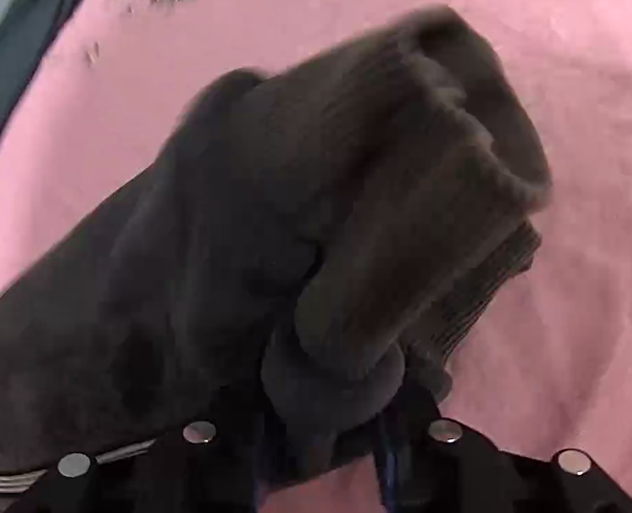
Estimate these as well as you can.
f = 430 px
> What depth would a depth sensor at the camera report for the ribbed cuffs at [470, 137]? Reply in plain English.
Along the camera's viewing axis, the ribbed cuffs at [470, 137] is 6.8 cm out.
